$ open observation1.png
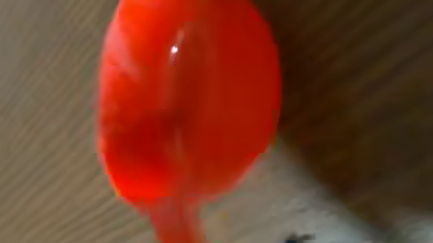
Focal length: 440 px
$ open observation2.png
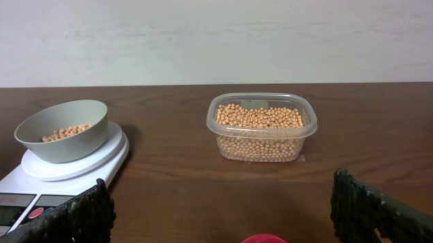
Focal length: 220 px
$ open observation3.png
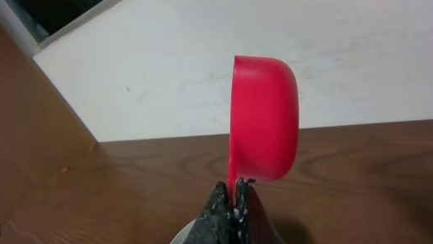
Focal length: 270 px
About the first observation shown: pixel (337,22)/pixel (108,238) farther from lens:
pixel (108,238)
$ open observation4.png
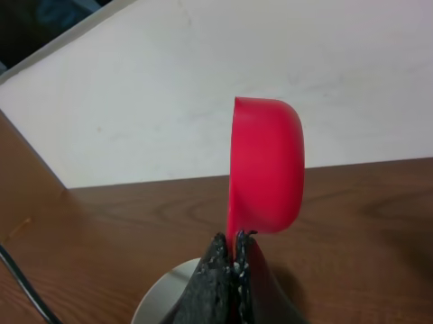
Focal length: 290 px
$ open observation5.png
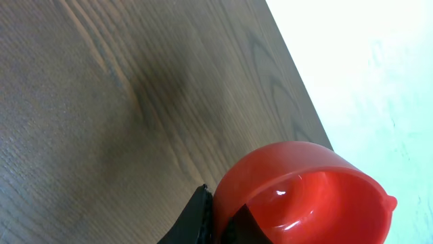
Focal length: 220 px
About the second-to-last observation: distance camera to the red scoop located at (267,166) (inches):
3.6
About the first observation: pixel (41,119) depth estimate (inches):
7.5
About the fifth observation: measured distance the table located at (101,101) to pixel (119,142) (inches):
1.8
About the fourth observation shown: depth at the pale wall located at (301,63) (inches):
16.4
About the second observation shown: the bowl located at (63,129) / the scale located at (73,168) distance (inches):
3.6
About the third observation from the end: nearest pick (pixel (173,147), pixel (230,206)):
pixel (230,206)
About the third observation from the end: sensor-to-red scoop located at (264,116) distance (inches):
3.6
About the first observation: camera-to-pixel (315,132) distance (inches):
5.3
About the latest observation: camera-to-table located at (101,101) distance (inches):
8.7
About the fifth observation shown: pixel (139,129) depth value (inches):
9.6
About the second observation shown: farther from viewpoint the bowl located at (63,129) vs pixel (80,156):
bowl located at (63,129)
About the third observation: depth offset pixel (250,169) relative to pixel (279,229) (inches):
-10.6
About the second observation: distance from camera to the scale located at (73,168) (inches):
12.0
